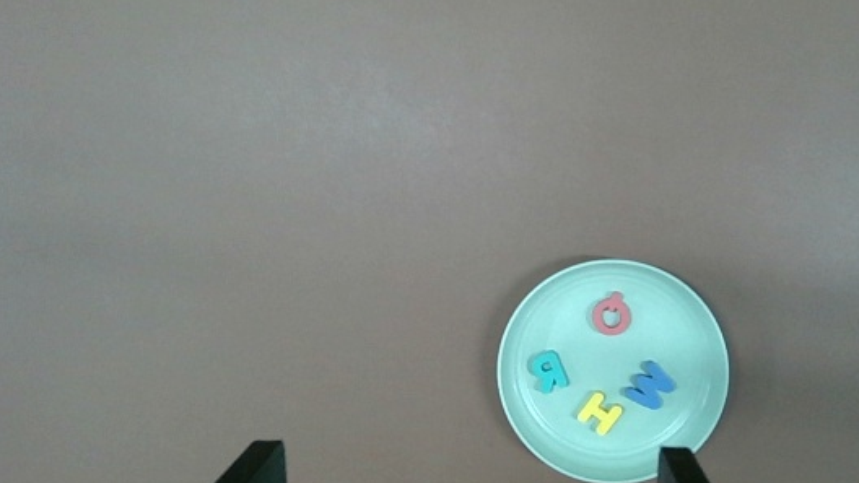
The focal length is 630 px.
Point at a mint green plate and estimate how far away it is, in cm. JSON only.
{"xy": [672, 330], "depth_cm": 55.7}
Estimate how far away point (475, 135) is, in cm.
56.2
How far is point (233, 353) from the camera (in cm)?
59.3
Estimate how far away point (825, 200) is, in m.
0.55
